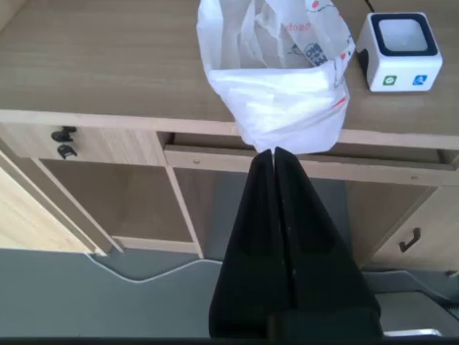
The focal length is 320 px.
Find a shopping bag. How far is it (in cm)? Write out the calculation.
Location: (276, 99)
Edges: (205, 72), (344, 72)
Apparent size = 344 - 205 = 139 px
Actual size ≈ 16.4 cm
Depth = focal length * actual size / apparent size = 320 * 16.4 / 139 = 37.8 cm
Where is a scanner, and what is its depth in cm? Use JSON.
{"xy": [401, 50], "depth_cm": 43.8}
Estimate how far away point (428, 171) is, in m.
0.51
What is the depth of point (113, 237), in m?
0.94
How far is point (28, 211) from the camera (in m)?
0.73
